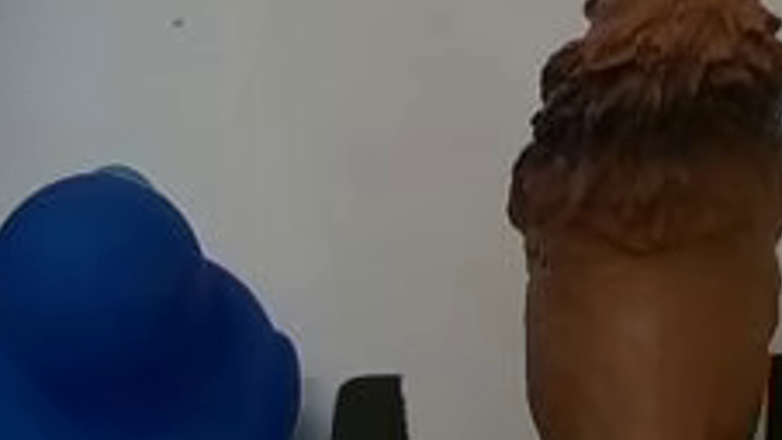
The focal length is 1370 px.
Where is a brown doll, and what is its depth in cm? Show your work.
Position in the image: (652, 247)
Opposite edges: (528, 292), (775, 322)
Size in pixels = √((775 - 528)² + (322 - 292)²) = 249 px
True size ≈ 3.1 cm
Distance from the camera = focal length · true size / size in pixels = 1370 · 3.1 / 249 = 17.1 cm
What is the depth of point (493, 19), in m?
0.24
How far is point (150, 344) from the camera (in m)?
0.16
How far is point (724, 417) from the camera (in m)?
0.16
